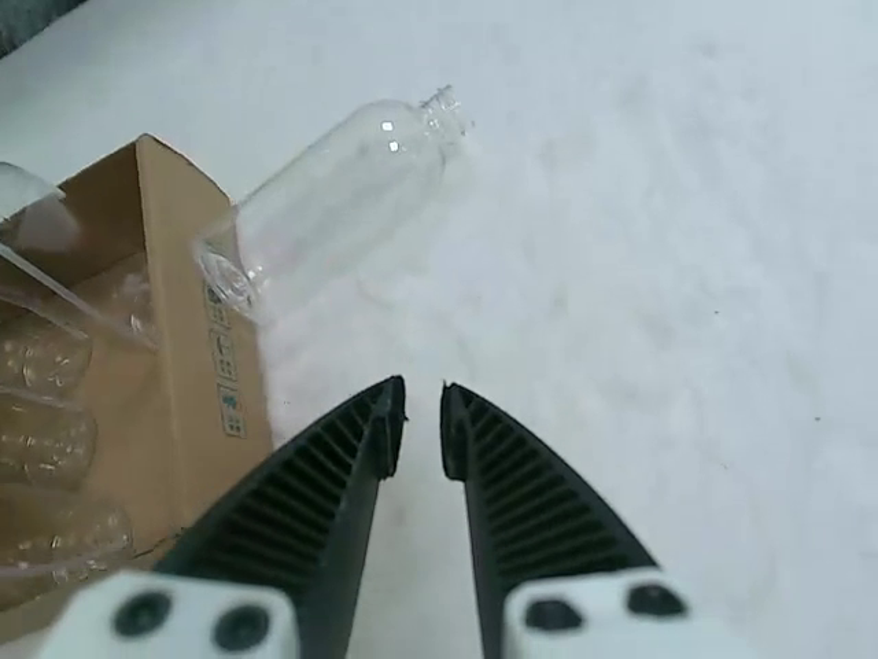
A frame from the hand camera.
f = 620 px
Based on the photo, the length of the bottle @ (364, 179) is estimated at thirteen centimetres.
